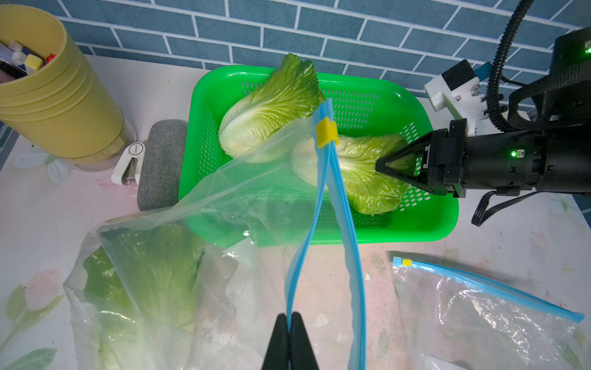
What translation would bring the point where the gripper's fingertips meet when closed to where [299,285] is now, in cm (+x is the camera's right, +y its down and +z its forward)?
(1.5, 7.3, 21.8)

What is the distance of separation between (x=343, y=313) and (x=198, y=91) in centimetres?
36.9

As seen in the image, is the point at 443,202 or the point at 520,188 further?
the point at 443,202

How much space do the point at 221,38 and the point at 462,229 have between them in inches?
22.67

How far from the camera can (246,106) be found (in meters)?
0.299

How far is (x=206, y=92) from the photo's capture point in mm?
300

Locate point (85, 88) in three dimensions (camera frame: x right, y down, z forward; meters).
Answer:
(-0.240, -0.122, 0.244)

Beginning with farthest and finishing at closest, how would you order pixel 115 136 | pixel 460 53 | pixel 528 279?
1. pixel 460 53
2. pixel 528 279
3. pixel 115 136

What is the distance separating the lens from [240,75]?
0.317m

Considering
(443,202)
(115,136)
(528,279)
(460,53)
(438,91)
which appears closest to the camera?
(438,91)

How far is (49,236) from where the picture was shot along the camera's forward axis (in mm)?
287

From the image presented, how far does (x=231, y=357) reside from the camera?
0.871ft

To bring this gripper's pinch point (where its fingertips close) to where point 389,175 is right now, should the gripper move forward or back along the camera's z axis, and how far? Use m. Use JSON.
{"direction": "forward", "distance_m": 0.171}

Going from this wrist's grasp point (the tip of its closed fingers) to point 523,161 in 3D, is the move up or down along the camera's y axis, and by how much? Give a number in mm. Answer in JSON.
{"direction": "up", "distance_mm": 82}

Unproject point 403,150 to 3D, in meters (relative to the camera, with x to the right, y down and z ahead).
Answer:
(0.140, -0.055, 0.254)

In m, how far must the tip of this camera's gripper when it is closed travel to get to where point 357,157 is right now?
0.245

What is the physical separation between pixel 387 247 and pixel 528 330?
26.0cm

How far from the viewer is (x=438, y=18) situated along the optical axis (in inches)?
14.59

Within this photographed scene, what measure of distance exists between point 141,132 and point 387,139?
16.06 inches

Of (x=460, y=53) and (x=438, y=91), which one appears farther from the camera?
(x=460, y=53)

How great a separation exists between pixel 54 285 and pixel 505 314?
2.211 feet

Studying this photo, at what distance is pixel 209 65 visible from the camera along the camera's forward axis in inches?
17.51

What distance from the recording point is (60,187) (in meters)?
0.311

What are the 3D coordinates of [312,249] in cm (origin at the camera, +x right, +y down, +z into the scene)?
(3.9, 7.8, 33.6)

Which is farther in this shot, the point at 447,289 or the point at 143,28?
the point at 143,28

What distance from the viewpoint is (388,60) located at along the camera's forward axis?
0.441 m
